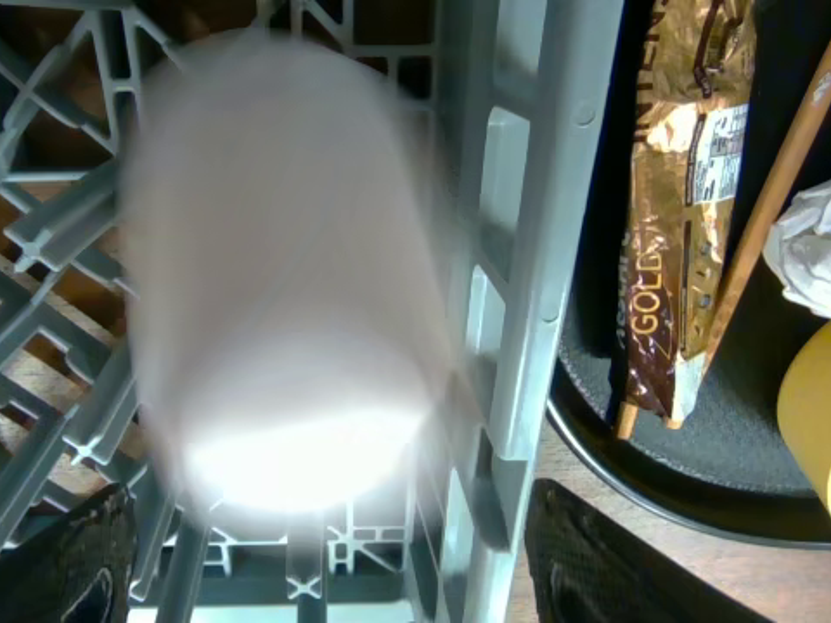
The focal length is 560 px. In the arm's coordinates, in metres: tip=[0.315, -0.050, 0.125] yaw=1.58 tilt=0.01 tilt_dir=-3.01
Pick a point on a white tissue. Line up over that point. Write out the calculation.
White tissue: pixel (828, 236)
Spot straight below the gripper: (330, 484)
Error right in the picture ≈ 0.161 m
Error up in the picture ≈ 0.019 m
Picture right, in the arm's axes = (cos(yaw), sin(yaw)) = (cos(1.58), sin(1.58)) = (-0.009, 1.000)
Picture up, in the arm's axes = (-sin(yaw), cos(yaw)) = (-1.000, -0.009)
Move = error right × picture right + error up × picture up = 0.161 × (-0.009, 1.000) + 0.019 × (-1.000, -0.009) = (-0.020, 0.161) m
New position = tip + move = (0.315, -0.050) + (-0.020, 0.161) = (0.295, 0.111) m
Length of the move = √((-0.020)² + 0.161²) = 0.162 m
Lined up before the move (within 0.02 m)? 0.162 ≥ 0.02, so no
